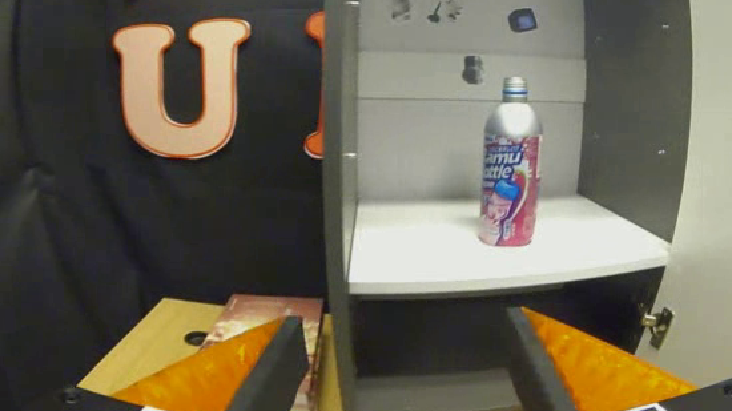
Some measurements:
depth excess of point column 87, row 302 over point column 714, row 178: 19.4 cm
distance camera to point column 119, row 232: 28.3 cm
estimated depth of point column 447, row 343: 18.6 cm
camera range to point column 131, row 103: 25.0 cm
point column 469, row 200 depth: 19.3 cm
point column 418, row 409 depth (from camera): 14.5 cm
